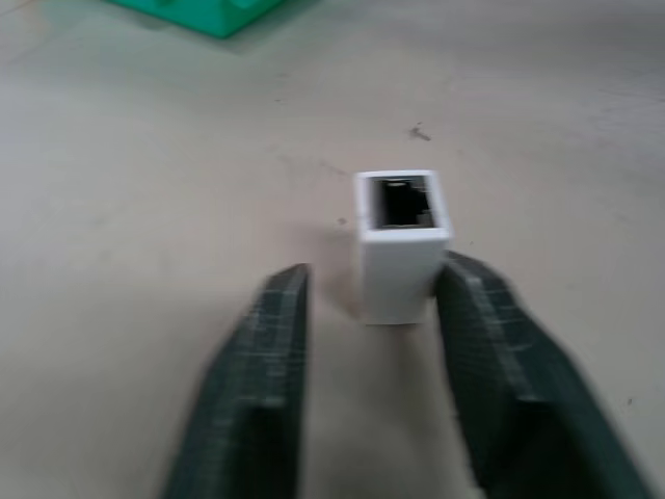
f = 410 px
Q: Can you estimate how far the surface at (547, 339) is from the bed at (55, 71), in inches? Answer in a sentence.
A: I don't see the bed anywhere in the frame.
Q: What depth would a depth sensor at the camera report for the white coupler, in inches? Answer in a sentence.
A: From the lens, the white coupler is about 3.2 inches away.
